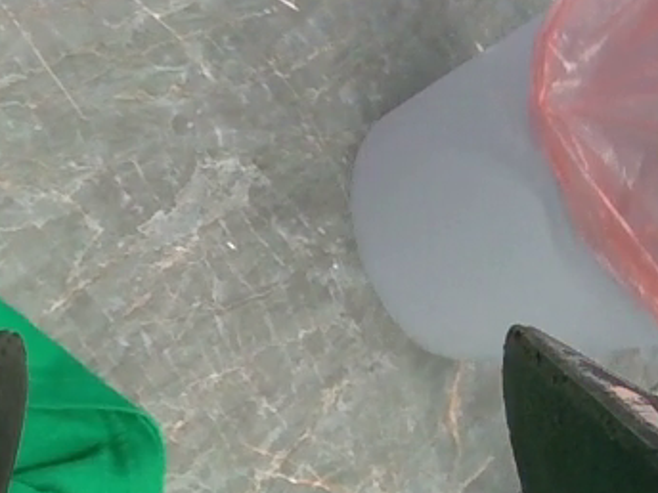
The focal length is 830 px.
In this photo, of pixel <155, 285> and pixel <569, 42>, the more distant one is pixel <155, 285>.
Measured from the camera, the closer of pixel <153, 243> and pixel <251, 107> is pixel <153, 243>.
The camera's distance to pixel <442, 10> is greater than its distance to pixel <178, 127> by 20 centimetres.
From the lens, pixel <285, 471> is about 46 centimetres away.
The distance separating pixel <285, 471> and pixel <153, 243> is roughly 15 centimetres.
